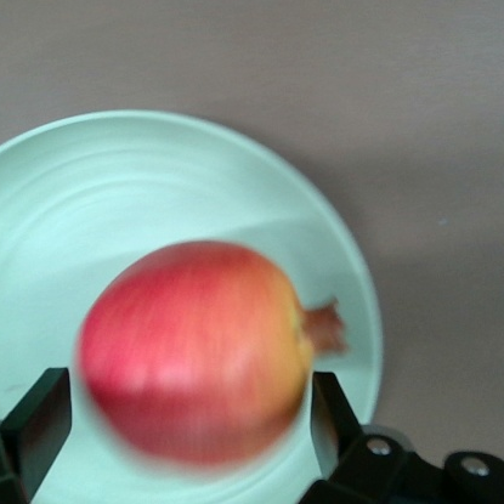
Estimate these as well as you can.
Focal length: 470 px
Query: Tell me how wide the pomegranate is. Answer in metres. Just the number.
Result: 0.069
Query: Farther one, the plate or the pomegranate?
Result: plate
